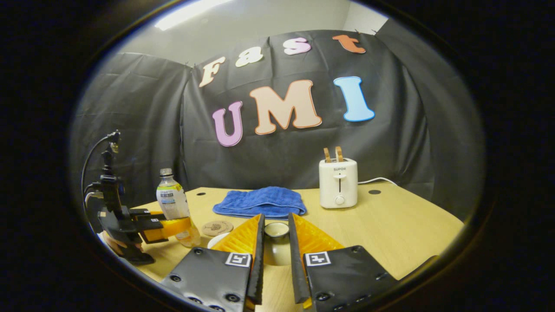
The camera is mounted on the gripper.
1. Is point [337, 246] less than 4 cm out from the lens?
No.
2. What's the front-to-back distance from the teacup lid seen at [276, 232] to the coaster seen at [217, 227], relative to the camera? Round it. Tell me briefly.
22 cm.
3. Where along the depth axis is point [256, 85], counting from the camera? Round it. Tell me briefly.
Somewhere near 81 cm.
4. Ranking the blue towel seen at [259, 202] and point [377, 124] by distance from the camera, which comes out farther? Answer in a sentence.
Point [377, 124] is more distant.
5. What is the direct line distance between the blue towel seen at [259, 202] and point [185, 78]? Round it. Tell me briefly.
Approximately 151 cm.
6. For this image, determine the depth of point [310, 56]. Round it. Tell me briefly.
67 cm.
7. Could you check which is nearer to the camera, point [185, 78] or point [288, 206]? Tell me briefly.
Closer: point [288, 206]
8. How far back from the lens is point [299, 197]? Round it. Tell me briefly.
Estimated at 51 cm.
